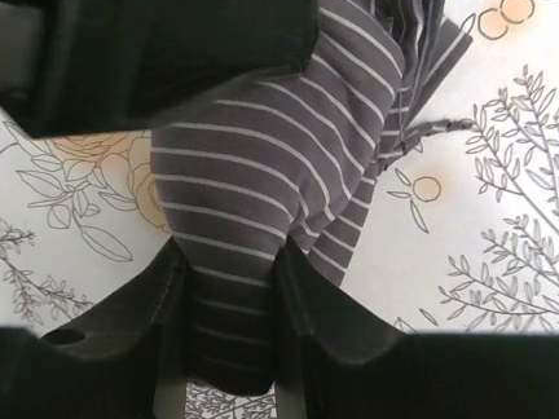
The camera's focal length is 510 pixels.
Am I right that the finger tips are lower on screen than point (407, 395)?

no

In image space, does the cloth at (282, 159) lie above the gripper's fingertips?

yes

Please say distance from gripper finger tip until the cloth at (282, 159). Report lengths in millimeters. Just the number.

40

